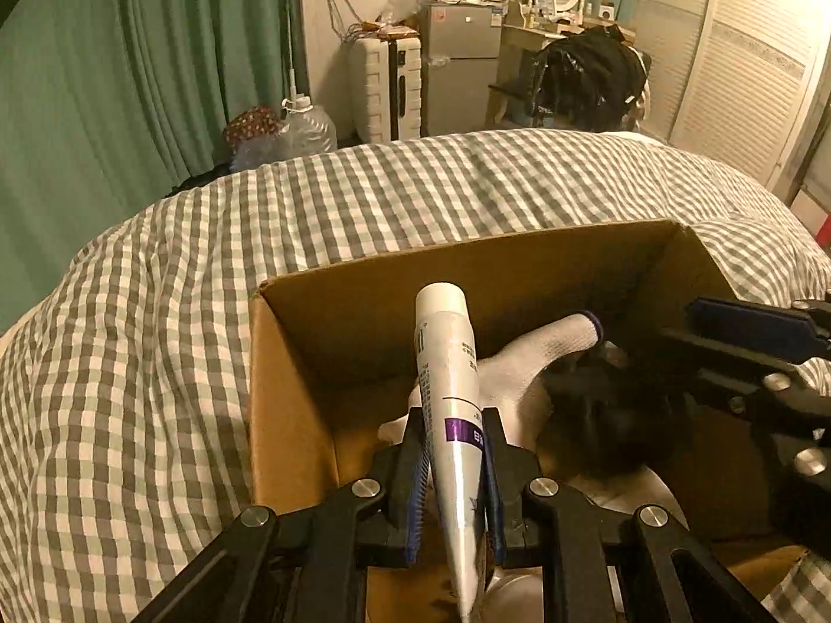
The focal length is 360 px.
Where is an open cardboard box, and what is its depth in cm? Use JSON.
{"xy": [290, 396], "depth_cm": 14.1}
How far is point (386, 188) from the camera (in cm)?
30.7
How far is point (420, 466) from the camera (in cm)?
9.0
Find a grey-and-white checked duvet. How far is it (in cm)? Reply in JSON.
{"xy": [142, 366], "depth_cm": 17.0}
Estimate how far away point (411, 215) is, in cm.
29.0
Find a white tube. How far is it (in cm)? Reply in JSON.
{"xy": [447, 396], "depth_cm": 10.2}
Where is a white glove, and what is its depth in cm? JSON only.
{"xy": [526, 366], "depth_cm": 17.1}
